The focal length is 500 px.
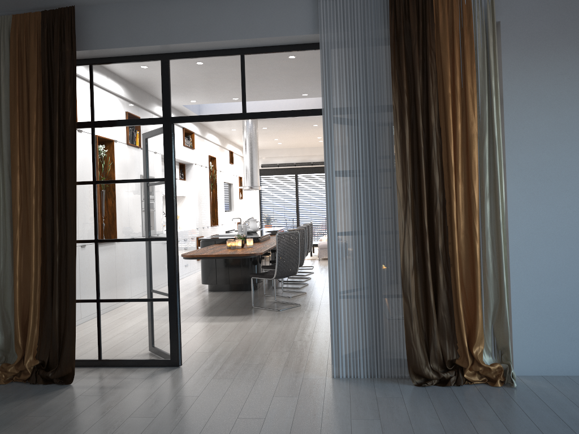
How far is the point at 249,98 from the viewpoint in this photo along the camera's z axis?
425cm

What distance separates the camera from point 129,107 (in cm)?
437

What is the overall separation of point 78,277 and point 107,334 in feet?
1.86

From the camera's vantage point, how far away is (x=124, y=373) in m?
4.17

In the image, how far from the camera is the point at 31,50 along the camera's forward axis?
13.6 feet

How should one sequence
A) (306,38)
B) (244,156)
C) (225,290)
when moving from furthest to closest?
(244,156) > (225,290) > (306,38)

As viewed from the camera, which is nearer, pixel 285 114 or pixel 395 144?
pixel 395 144

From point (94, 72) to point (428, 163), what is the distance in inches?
117

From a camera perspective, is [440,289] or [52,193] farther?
[52,193]

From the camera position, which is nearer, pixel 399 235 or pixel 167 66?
pixel 399 235

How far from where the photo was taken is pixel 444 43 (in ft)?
12.4

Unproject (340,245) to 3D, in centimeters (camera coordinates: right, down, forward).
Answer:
(39, 32, 389)

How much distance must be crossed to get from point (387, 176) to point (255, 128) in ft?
24.3

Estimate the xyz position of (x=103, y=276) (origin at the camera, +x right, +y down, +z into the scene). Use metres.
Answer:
(-1.63, 0.63, 4.38)

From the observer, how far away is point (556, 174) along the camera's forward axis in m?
3.78

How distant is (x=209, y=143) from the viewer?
12.4m

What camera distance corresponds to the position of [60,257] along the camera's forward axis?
160 inches

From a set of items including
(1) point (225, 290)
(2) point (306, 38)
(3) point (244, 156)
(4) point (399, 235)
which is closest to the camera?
(4) point (399, 235)

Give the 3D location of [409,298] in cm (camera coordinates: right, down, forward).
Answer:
(88, 69, 366)

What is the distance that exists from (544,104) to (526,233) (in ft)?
3.25

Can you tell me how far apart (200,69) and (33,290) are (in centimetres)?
228

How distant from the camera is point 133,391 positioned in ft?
12.2

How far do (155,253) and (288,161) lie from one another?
12.7m
